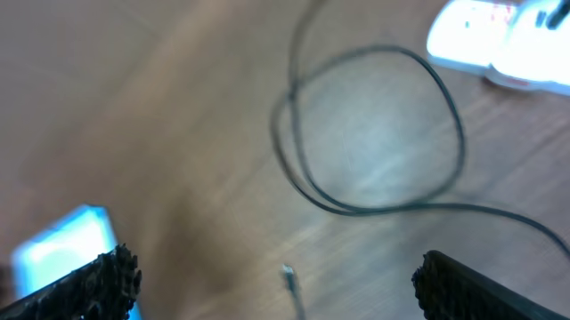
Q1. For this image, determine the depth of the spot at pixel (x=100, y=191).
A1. ~46.2 cm

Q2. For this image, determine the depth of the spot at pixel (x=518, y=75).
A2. ~23.8 cm

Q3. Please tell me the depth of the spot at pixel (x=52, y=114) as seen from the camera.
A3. ~45.5 cm

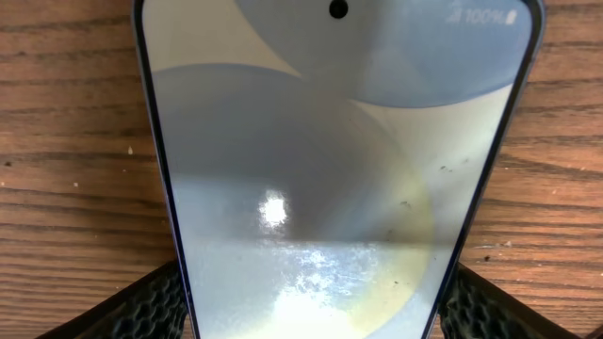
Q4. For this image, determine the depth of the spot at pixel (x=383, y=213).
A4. ~7.5 cm

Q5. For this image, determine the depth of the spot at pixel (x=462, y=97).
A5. ~6.2 cm

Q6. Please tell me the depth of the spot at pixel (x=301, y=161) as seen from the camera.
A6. ~6.9 cm

